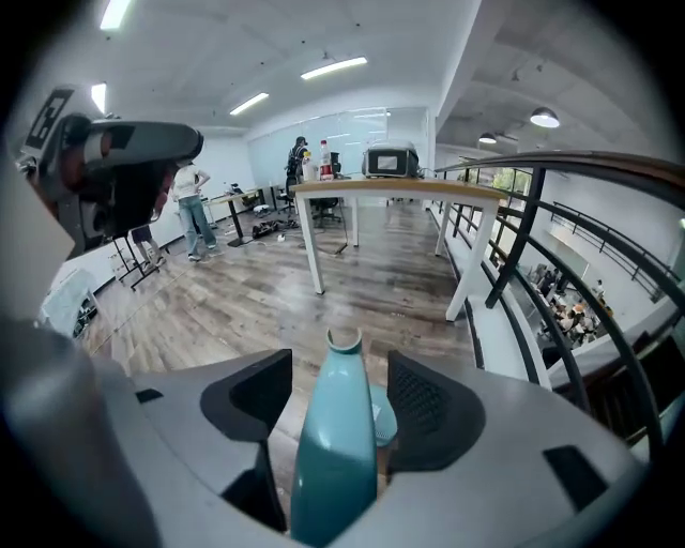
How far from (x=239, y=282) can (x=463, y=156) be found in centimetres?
738.9

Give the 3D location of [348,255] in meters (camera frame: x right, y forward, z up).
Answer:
(0.071, 1.725, 0.184)

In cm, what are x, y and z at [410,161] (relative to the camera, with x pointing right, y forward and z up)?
(41.3, 81.8, 67.0)

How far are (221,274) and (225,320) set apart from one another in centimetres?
82.0

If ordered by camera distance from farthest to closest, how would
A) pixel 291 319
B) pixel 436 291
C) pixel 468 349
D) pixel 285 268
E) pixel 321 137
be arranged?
pixel 321 137
pixel 285 268
pixel 436 291
pixel 291 319
pixel 468 349

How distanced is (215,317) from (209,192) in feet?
15.50

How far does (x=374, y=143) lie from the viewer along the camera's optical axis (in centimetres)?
84.6

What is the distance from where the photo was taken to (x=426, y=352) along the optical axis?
29.55 inches

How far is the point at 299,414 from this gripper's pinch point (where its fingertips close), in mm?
739

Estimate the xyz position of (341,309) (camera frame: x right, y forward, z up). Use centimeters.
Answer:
(0.1, 106.5, -25.1)

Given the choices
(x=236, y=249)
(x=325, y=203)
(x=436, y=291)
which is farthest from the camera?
(x=325, y=203)

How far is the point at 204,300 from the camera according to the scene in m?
1.21

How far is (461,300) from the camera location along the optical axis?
782mm

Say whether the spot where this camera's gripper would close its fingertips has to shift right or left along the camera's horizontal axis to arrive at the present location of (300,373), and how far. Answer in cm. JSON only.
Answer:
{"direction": "left", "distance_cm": 19.9}

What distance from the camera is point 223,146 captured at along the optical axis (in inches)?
138.14

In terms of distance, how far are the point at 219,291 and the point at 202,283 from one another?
399mm

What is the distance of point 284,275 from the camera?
146.6cm

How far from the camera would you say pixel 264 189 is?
4.56m

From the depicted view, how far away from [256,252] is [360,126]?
3617 mm

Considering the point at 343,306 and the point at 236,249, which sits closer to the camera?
the point at 343,306

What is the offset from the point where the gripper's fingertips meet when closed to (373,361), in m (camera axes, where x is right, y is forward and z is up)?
(0.165, 0.644, -0.397)

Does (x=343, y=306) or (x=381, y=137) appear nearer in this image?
(x=343, y=306)

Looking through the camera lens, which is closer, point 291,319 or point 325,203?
point 291,319

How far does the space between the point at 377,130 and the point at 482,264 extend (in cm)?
371.8

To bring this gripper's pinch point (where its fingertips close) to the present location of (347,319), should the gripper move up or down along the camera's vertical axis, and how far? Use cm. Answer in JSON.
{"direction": "down", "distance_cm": 24.3}

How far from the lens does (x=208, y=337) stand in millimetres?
876

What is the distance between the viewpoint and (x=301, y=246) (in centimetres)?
200.7
